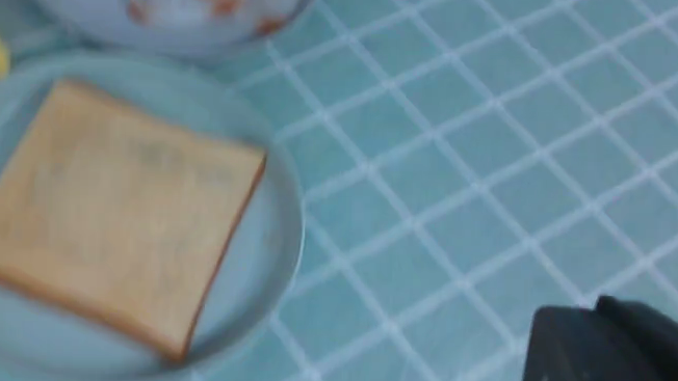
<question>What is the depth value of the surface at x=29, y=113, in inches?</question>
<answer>Estimated at 18.4 in.</answer>
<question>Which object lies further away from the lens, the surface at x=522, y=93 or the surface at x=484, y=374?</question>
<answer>The surface at x=522, y=93, it's more distant.</answer>
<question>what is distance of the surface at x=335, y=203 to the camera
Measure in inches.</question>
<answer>That's 19.7 in.</answer>
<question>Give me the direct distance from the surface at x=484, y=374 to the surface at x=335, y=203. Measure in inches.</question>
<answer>I'd say 4.4 in.</answer>
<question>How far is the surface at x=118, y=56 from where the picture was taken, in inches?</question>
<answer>19.3 in.</answer>
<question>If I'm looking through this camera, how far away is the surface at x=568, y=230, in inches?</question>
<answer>Looks like 20.9 in.</answer>
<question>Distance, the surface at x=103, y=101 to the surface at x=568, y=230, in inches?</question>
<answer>Approximately 10.2 in.</answer>
